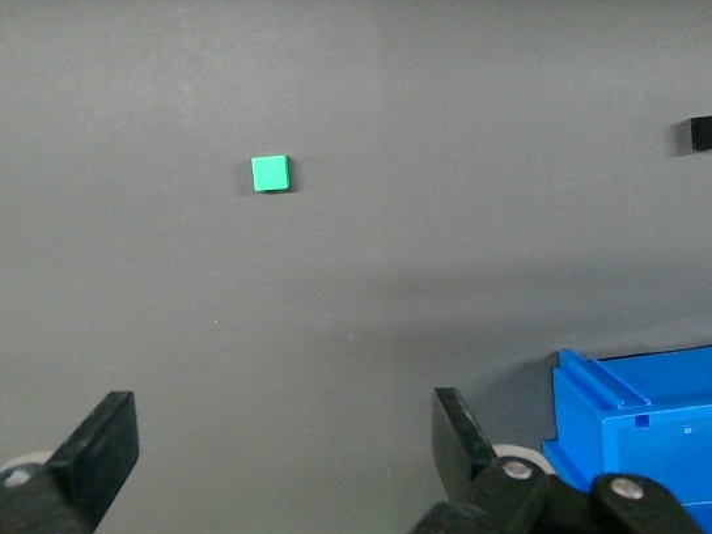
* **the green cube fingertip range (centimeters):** 39.5
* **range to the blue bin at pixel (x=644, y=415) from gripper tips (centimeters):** 42.2
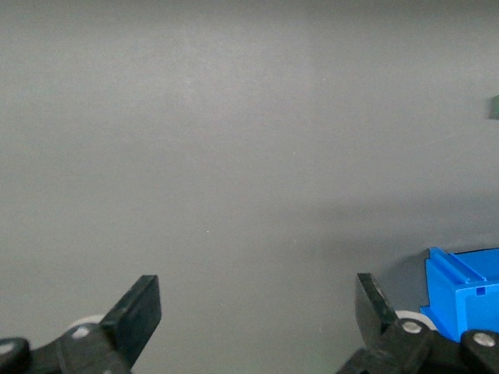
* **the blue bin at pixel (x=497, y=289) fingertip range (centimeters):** 44.6
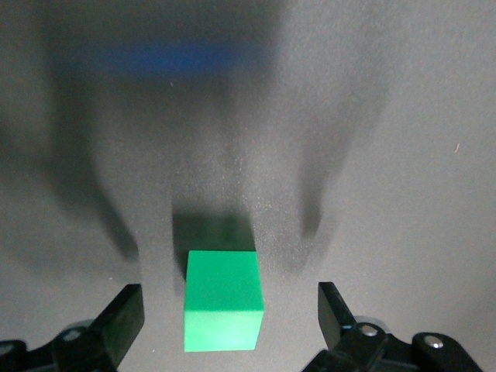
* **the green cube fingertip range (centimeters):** 3.4
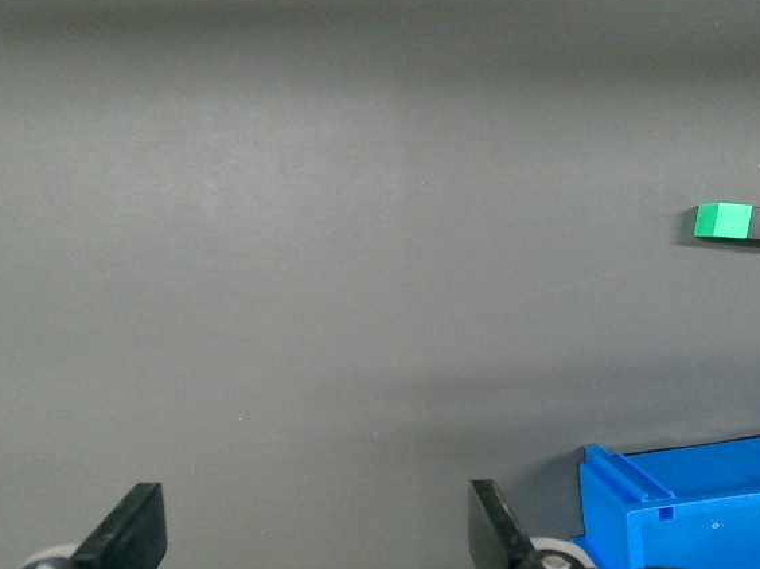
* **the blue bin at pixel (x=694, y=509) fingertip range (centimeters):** 44.8
